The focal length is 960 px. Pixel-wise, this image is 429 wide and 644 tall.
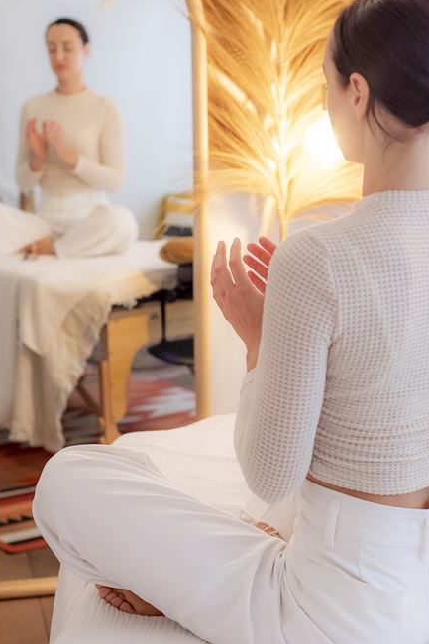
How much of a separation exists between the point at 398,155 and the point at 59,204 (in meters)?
1.34

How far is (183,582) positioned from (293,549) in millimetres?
155

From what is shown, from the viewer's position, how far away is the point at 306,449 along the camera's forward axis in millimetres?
1231

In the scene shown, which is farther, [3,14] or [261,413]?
[3,14]

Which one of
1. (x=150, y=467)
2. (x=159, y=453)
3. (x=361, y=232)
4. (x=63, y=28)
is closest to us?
(x=361, y=232)

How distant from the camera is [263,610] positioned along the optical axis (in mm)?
1299

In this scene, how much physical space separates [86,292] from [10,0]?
732 millimetres

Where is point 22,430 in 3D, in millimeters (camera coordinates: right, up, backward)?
(-490, -276, -2495)

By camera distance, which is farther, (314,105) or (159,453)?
(314,105)

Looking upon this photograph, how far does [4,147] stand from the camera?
7.66 feet

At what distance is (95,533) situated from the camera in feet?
4.53

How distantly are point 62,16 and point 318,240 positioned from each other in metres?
1.40

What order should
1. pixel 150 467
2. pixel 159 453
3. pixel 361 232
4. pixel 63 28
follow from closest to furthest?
pixel 361 232 < pixel 150 467 < pixel 159 453 < pixel 63 28

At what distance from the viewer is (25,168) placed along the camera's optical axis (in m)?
2.35

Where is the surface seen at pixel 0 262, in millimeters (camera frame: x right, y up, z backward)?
(-529, 149, -2394)

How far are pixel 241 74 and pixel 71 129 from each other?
0.44 m

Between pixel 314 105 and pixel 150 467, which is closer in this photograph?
pixel 150 467

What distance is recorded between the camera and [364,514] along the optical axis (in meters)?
1.27

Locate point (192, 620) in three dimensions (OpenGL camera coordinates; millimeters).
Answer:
(-29, -402, -1326)

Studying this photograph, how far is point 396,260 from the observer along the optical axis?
1.17 meters

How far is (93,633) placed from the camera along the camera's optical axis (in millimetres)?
1377

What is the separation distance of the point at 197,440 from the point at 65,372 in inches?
22.6

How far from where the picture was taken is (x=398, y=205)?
119 centimetres
